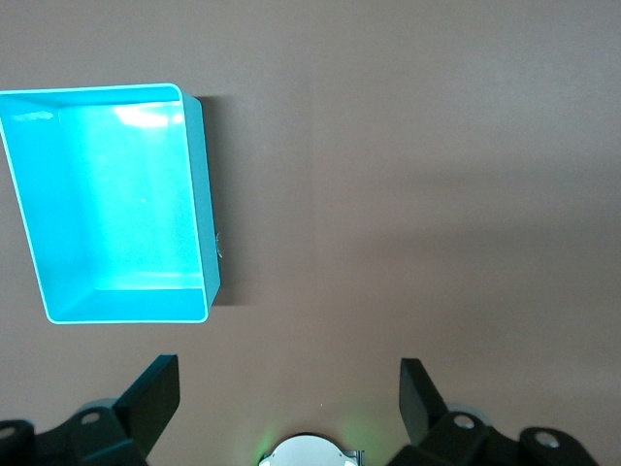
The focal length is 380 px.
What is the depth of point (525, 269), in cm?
60.1
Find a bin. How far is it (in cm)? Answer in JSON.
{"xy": [113, 204], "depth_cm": 59.9}
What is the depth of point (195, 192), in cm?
53.3
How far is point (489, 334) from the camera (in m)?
0.633
